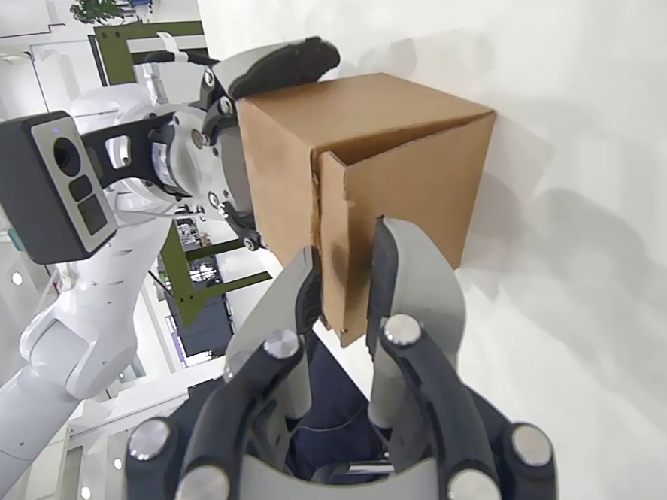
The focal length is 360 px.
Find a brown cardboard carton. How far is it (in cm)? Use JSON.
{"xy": [343, 153], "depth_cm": 11.9}
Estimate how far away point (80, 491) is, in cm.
442.5
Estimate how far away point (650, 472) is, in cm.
12.0
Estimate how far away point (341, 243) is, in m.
0.126
